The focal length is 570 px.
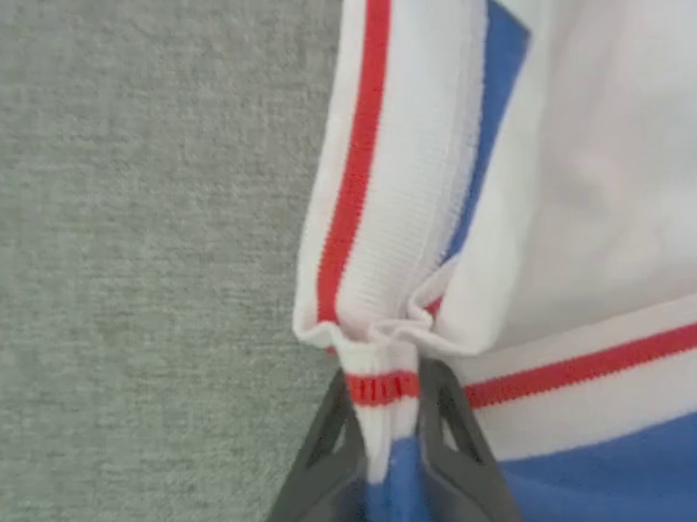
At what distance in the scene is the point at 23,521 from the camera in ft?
0.332

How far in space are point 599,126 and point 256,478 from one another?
8.5 centimetres

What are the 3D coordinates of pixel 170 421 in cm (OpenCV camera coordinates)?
(-3.0, 2.8, 10.1)

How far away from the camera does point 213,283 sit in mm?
103

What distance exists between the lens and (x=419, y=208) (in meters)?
0.098

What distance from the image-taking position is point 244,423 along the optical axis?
0.331 ft

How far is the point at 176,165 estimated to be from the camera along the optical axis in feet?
0.344

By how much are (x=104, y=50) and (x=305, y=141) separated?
0.038 metres

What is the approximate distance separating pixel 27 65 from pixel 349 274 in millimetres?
67

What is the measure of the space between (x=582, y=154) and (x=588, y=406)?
4.4 centimetres

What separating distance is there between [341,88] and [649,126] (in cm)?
5.4

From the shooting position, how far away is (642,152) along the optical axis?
0.095 metres

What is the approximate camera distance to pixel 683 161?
3.74 inches

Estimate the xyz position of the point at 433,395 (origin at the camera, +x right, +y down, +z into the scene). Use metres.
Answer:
(0.013, 0.021, 0.086)

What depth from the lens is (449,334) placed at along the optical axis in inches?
3.70

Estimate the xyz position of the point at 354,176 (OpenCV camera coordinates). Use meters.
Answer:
(0.001, -0.014, 0.099)

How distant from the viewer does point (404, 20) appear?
10.0 cm
